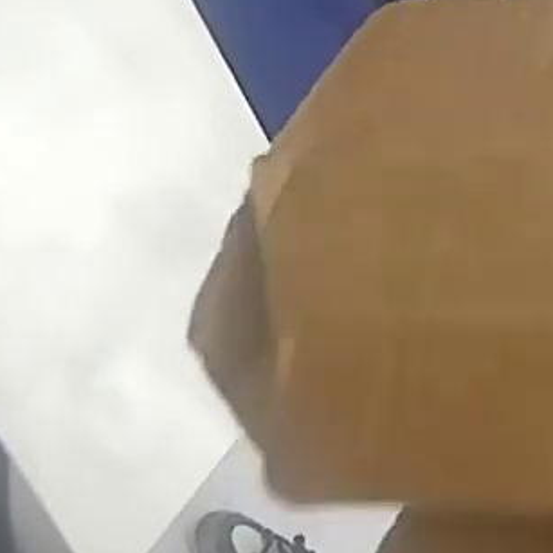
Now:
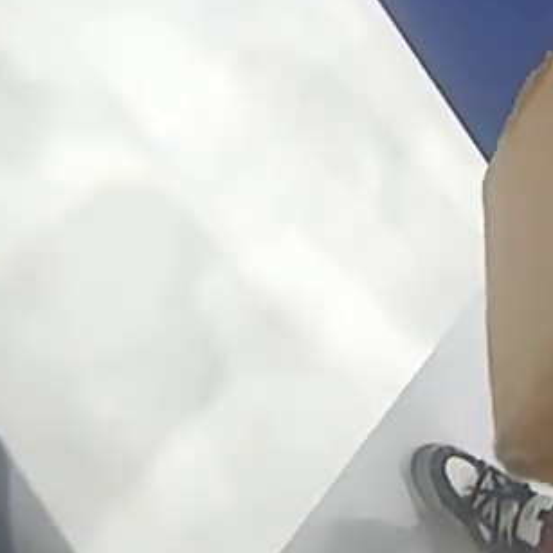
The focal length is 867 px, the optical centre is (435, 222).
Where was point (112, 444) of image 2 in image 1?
out of view
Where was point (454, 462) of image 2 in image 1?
[241, 529]
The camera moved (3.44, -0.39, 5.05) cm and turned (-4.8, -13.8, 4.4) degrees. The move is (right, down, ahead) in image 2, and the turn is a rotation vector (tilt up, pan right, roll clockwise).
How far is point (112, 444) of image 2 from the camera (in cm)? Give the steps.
Match in image 1: out of view, so can't triangulate
Estimated depth ≈ 37.7 cm
